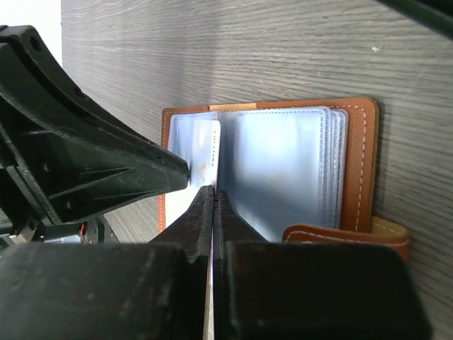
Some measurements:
The brown card holder at column 358, row 174 is on the left or the right of the end effector?
[A] left
[B] right
Answer: B
Work out how far the brown card holder at column 358, row 174 is from the camera's viewpoint.
[A] 6in
[B] 4in
Answer: B
Compute the depth of the white credit card at column 201, row 141 in camera coordinates.
[A] 17in
[B] 7in
[C] 11in
Answer: B
